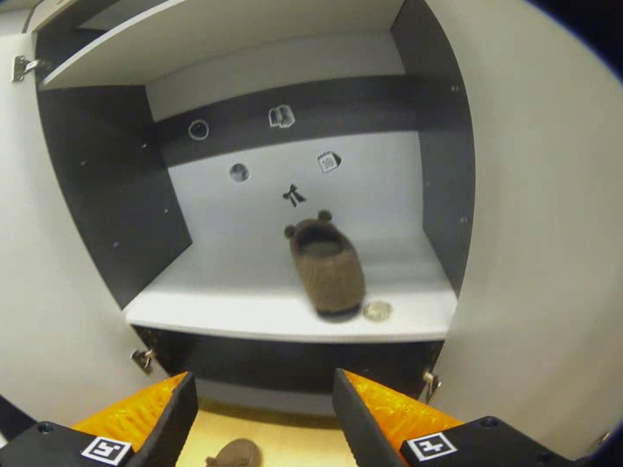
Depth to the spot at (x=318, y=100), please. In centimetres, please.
43.5

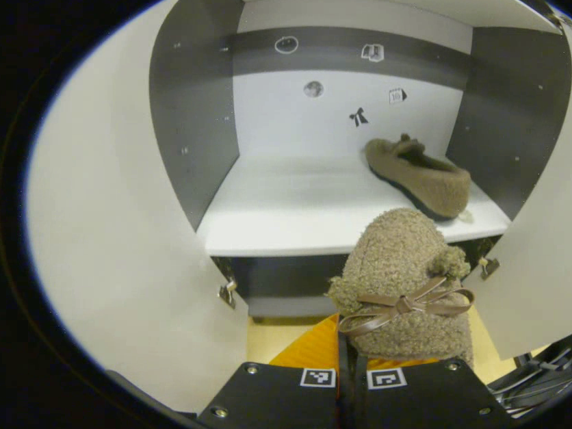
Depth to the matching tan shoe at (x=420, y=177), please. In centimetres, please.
27.0

